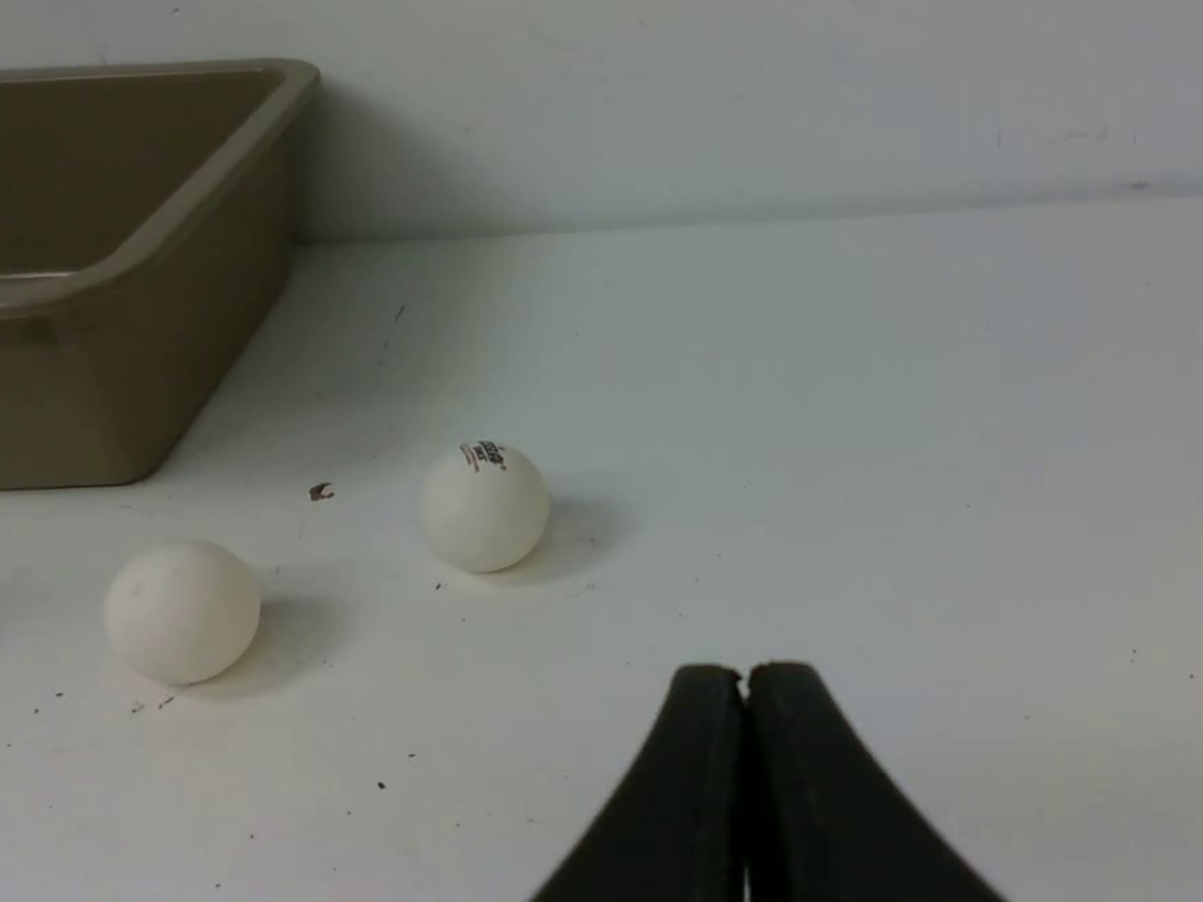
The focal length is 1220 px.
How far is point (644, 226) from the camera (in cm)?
58.7
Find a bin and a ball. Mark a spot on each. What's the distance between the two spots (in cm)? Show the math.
Bin: at (22, 393), depth ≈ 39.2 cm
Ball: at (484, 506), depth ≈ 35.6 cm
Offset in the image plane ≈ 15.8 cm
Depth offset = 39.2 - 35.6 = 3.6 cm
Distance = √(offset in the image plane² + depth offset²) = √(15.8² + 3.6²) = 16.2 cm
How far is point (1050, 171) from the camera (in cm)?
57.4
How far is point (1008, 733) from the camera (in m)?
0.316
